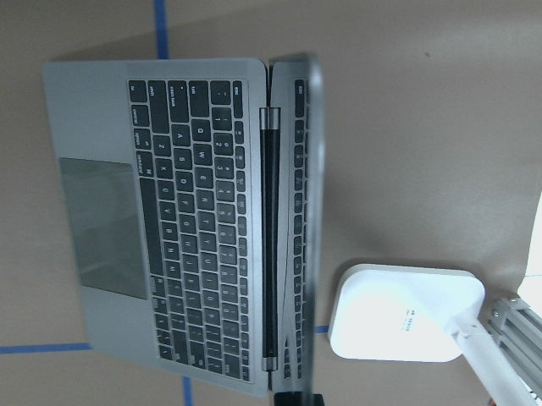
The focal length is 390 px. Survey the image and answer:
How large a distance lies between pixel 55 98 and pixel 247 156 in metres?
0.186

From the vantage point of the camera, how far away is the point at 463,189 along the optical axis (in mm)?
412

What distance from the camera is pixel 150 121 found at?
32.5 cm

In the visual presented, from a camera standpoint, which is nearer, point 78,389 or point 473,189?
point 473,189

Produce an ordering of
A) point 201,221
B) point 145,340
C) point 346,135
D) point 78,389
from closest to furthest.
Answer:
point 201,221, point 346,135, point 145,340, point 78,389

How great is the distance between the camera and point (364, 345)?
45.9 cm

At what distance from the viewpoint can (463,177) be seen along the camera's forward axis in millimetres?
408

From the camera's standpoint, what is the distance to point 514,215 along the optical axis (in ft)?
1.400

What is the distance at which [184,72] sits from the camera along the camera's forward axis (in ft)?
0.987

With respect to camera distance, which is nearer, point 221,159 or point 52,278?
point 221,159

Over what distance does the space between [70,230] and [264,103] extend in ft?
0.792

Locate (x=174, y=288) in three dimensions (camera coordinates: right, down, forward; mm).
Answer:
(-94, 81, 380)

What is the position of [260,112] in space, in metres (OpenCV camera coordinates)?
(-0.008, -0.069, 0.290)

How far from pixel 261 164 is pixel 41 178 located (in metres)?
0.225

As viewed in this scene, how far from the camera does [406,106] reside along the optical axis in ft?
1.243

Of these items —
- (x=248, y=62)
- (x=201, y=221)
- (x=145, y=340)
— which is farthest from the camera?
(x=145, y=340)

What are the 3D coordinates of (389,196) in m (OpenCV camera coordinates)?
(0.123, -0.008, 0.408)

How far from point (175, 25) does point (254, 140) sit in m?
0.135

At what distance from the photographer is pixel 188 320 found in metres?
0.390

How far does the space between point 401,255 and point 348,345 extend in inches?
4.83

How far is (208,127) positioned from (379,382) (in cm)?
38.6

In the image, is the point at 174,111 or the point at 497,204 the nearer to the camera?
the point at 174,111

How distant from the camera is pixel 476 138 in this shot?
395mm
